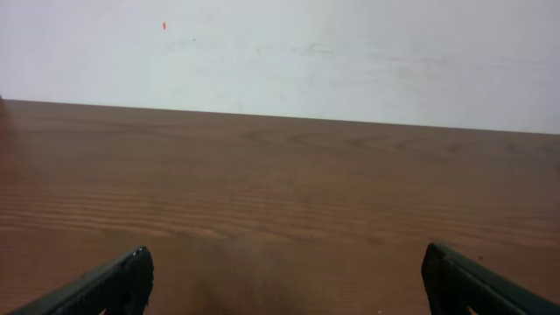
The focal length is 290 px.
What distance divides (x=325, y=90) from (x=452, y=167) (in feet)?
0.923

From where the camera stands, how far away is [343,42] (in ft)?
1.796

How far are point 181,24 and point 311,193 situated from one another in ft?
1.293

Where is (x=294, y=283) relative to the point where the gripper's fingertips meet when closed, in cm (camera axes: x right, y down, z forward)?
(1.3, 8.9, 18.2)

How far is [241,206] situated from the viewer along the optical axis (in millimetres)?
364

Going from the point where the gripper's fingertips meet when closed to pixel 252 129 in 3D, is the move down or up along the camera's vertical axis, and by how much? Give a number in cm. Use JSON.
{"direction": "up", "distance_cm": 8.8}

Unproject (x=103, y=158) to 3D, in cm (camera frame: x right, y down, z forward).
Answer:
(-27.1, 0.2, 42.9)

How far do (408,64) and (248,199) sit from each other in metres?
0.435

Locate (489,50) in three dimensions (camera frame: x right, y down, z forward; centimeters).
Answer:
(41.6, -21.5, 56.3)

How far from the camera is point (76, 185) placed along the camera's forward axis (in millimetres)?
373

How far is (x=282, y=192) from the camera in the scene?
398mm

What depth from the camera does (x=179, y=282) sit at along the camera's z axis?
0.877 ft

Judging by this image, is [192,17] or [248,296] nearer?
[248,296]

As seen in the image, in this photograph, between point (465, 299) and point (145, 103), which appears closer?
point (465, 299)

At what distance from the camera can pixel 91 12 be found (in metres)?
0.507

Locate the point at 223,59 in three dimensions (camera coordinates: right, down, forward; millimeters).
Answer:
(-115, -194, 557)

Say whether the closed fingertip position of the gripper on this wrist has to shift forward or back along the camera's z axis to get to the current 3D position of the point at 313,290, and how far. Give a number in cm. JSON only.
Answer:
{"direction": "forward", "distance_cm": 17.7}

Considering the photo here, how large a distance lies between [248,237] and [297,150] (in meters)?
0.215

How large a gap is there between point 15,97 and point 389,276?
2.511ft

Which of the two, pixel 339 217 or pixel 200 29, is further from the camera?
pixel 200 29

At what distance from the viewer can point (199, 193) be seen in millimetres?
379

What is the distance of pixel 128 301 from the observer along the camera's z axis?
0.083 metres

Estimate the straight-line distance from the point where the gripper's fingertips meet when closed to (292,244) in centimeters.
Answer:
23.2

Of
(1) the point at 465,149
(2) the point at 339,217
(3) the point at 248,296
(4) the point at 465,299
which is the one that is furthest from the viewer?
(1) the point at 465,149

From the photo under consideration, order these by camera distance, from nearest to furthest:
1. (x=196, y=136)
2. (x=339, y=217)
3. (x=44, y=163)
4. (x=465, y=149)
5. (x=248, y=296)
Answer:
1. (x=248, y=296)
2. (x=339, y=217)
3. (x=44, y=163)
4. (x=196, y=136)
5. (x=465, y=149)

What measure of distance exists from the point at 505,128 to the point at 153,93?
0.794m

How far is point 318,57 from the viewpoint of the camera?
56.1 cm
